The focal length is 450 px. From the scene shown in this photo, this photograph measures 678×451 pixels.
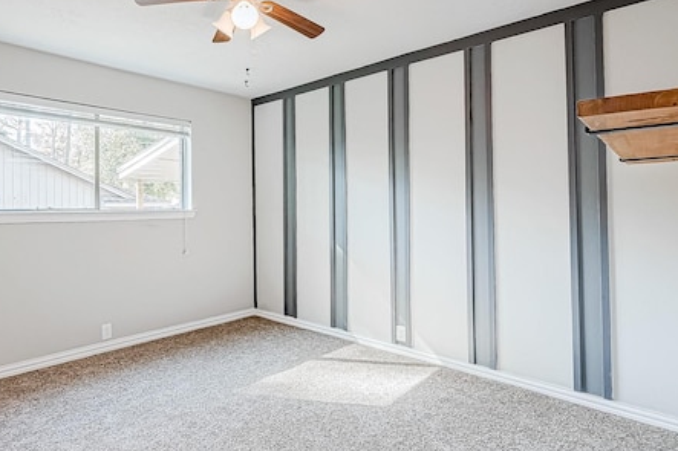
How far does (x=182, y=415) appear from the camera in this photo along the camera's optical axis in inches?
106

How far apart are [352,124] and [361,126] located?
107 millimetres

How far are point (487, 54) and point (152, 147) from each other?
300 cm

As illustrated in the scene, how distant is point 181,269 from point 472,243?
8.83 ft

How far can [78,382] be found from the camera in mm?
3100

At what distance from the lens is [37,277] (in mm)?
3335

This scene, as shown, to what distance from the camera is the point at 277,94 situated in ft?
15.4

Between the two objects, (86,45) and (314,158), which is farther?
(314,158)

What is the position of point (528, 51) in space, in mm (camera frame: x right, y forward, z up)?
(1248, 3077, 1165)

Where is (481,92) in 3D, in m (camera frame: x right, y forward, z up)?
(1.00, 3.29, 0.96)

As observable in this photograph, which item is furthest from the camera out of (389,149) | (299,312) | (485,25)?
(299,312)

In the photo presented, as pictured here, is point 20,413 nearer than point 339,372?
Yes

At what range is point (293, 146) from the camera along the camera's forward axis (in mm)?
4570

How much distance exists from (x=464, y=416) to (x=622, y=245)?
135 cm

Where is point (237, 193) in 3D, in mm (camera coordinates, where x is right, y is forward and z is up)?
(-1116, 4858, 357)

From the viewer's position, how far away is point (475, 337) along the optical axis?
3459 mm

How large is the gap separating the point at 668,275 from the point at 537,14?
1.74m

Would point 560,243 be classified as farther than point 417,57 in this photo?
No

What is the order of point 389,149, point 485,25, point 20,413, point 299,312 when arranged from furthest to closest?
point 299,312
point 389,149
point 485,25
point 20,413

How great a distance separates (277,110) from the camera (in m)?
4.70

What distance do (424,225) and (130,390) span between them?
8.03ft

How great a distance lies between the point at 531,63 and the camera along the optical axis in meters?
3.07

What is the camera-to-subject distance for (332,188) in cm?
427
